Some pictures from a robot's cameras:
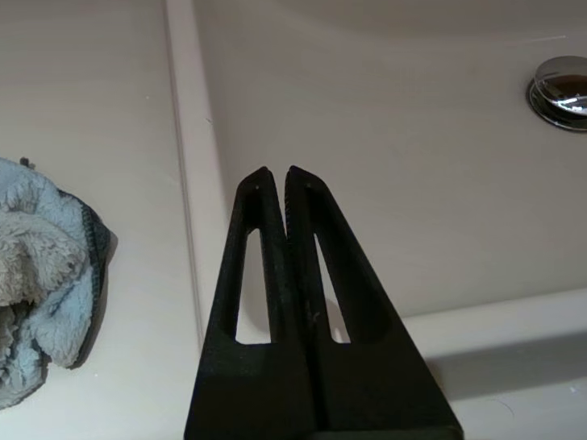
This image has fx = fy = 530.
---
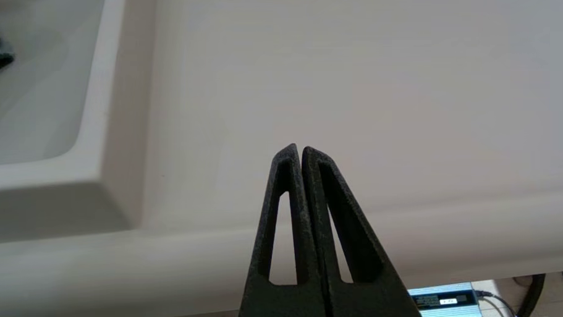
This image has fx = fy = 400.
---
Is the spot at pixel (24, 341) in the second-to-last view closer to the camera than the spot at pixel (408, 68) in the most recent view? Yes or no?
Yes.

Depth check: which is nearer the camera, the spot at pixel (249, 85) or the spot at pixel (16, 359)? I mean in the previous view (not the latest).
The spot at pixel (16, 359).

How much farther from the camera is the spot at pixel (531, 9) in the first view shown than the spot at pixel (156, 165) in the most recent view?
18.2 centimetres.

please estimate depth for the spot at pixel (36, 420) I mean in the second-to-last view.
Approx. 21.7 centimetres.

